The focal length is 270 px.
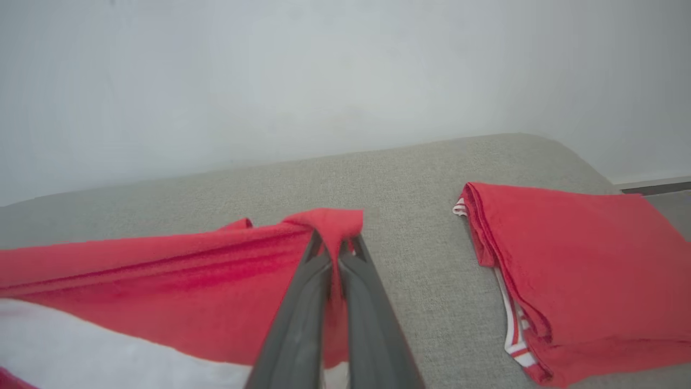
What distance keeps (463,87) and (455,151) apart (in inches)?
7.69

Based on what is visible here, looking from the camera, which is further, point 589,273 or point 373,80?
point 373,80

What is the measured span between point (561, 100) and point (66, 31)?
2.967 ft

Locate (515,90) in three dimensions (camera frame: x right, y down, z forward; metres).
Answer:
(0.328, -0.240, 0.499)

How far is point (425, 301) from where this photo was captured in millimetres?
224

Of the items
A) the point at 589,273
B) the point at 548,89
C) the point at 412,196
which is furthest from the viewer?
the point at 548,89

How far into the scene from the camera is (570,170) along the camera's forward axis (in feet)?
1.110

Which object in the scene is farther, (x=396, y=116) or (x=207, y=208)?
(x=396, y=116)

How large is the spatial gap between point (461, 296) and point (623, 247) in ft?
0.470

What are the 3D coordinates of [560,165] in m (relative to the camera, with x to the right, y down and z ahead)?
(0.289, -0.066, 0.347)

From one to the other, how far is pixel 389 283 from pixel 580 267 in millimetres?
152

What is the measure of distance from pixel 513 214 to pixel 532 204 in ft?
0.091

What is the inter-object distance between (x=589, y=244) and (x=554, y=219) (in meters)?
0.033

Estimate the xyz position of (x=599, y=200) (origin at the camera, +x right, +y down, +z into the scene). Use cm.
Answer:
(26.3, -1.5, 26.4)

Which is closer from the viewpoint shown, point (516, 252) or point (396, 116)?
point (516, 252)

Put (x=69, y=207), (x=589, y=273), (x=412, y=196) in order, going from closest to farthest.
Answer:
(x=589, y=273), (x=412, y=196), (x=69, y=207)

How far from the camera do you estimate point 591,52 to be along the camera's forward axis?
455 mm

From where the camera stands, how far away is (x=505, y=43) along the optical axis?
1.462 feet

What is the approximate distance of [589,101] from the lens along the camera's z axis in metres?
0.515

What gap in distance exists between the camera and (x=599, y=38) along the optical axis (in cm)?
43.9

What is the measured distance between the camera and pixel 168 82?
0.470 meters

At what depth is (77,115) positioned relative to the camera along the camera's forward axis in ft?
1.637

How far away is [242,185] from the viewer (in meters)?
0.377
